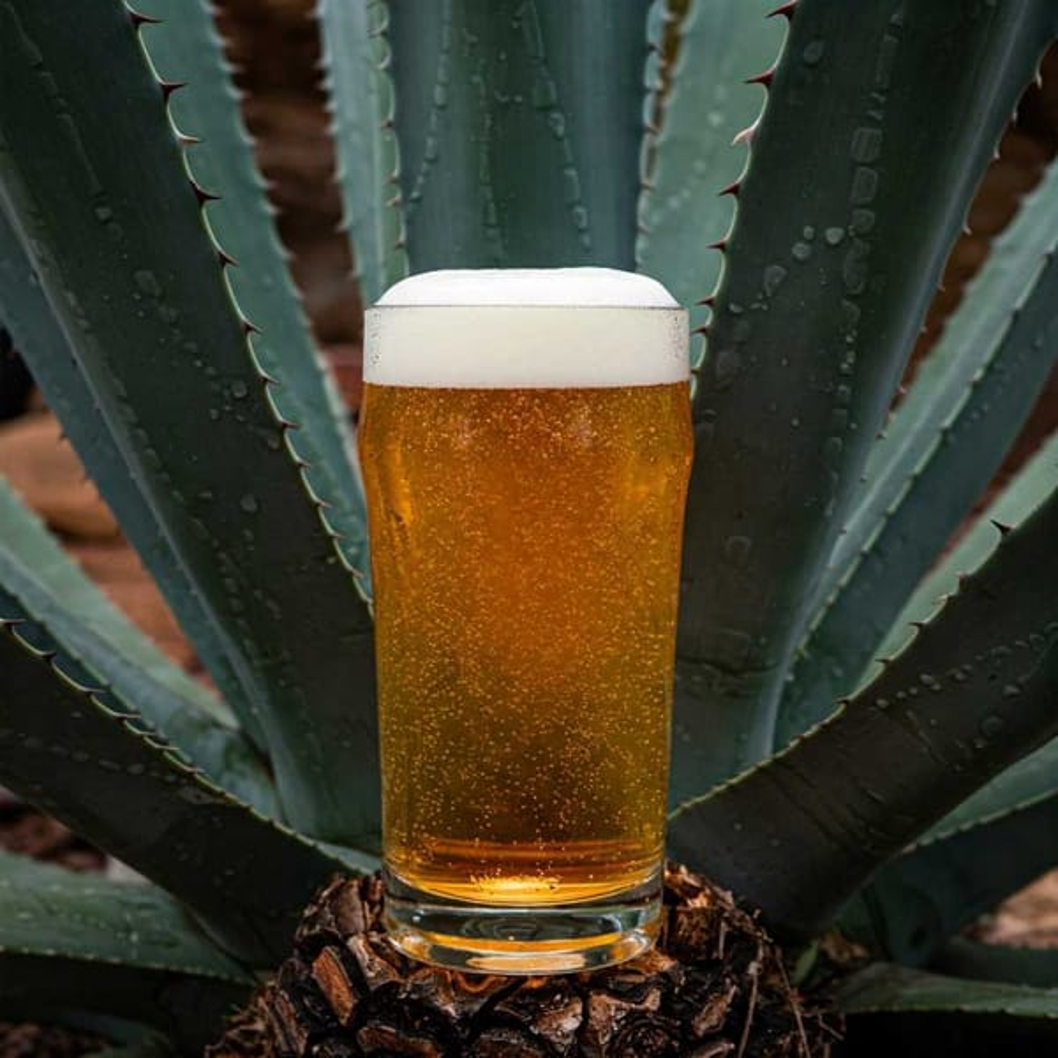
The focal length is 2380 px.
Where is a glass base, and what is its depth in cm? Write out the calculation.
Position in the image: (521, 931)
Edges: (387, 928), (655, 931)
Apparent size = sqrt((655 - 387)^2 + (931 - 928)^2) = 268 px
Real size: about 6.2 cm
Distance = focal length * real size / apparent size = 2380 * 6.2 / 268 = 55.1 cm
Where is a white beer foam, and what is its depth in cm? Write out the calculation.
Position in the image: (526, 332)
Edges: (364, 335), (685, 328)
Apparent size = sqrt((685 - 364)^2 + (335 - 328)^2) = 321 px
Real size: about 7.2 cm
Distance = focal length * real size / apparent size = 2380 * 7.2 / 321 = 53.4 cm
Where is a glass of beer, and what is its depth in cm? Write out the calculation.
Position in the image: (524, 607)
Edges: (524, 274), (524, 972)
Apparent size = 972 - 274 = 698 px
Real size: about 15.9 cm
Distance = focal length * real size / apparent size = 2380 * 15.9 / 698 = 54.2 cm
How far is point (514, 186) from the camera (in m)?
0.673
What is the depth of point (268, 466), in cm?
61.0
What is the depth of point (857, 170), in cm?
58.4
